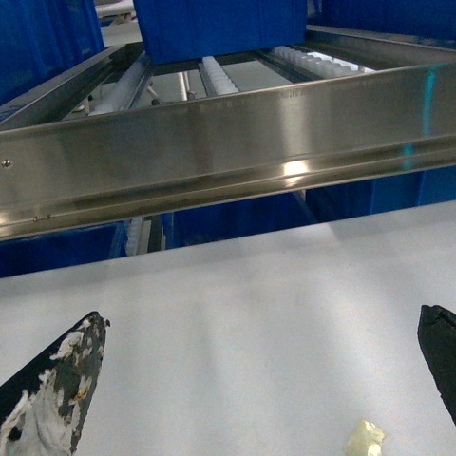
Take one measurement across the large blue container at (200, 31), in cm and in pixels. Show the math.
Physical span: about 32.2 cm
Opposite edges: (142, 31), (304, 31)
Span in the image = 304 - 142 = 162 px
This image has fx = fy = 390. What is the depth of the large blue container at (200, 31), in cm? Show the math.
Depth = focal length * physical span / span in the image = 390 * 32.2 / 162 = 77.5 cm
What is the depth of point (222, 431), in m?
0.286
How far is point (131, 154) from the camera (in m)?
0.331
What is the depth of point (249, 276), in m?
0.406
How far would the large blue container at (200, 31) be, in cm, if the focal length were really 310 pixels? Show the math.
Depth = focal length * physical span / span in the image = 310 * 32.2 / 162 = 61.6 cm
